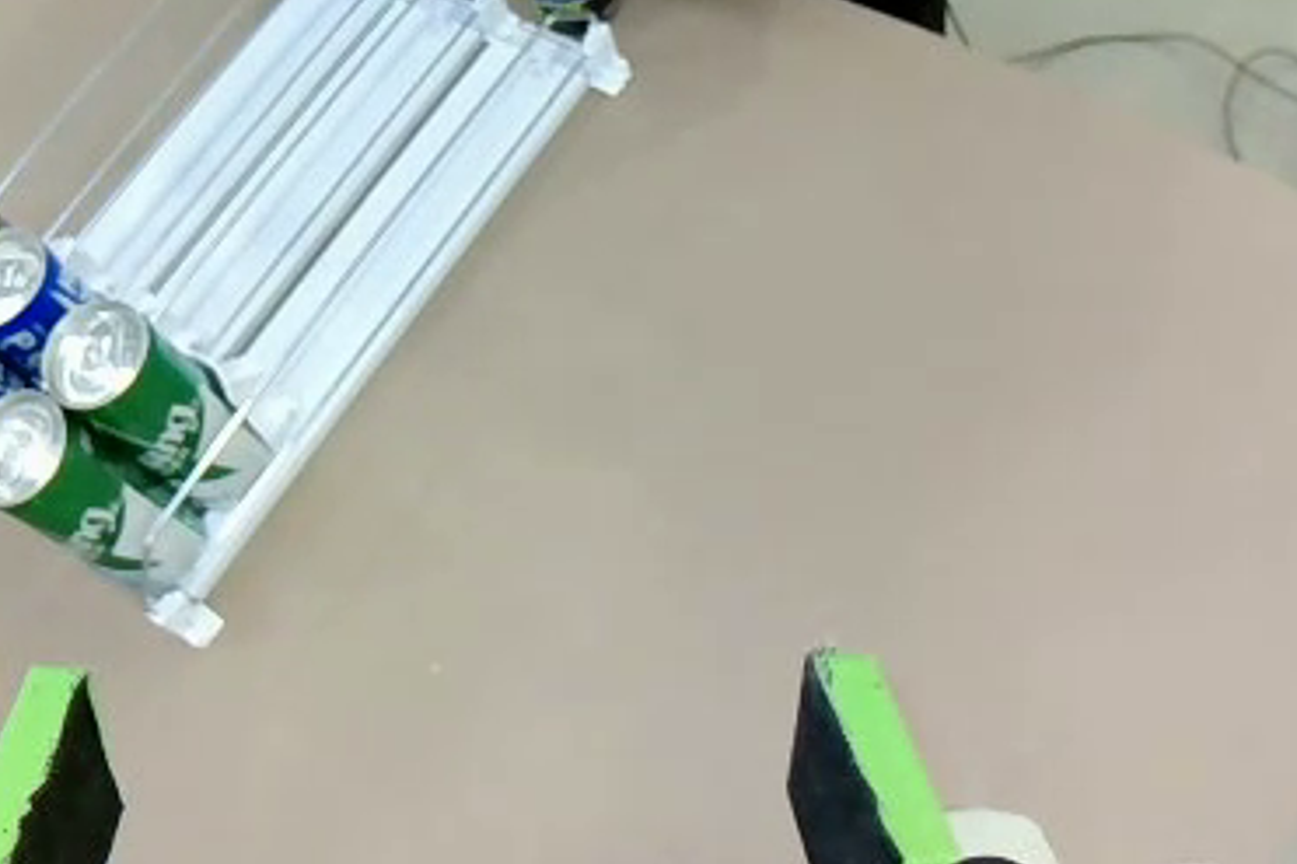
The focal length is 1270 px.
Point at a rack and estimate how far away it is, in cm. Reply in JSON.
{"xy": [305, 134], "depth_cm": 72.3}
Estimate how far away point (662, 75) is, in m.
0.681
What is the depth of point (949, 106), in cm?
62.6
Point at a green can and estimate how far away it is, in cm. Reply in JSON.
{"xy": [117, 376], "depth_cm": 51.3}
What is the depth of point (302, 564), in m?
0.605
